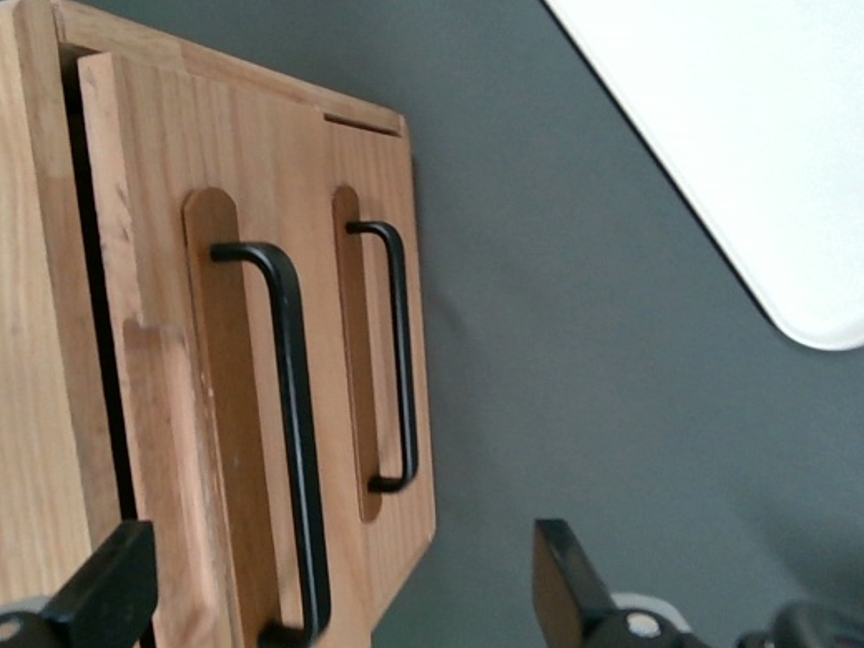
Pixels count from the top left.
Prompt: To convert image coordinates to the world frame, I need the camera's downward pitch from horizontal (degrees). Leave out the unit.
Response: 68

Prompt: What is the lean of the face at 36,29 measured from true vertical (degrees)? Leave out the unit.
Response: 7

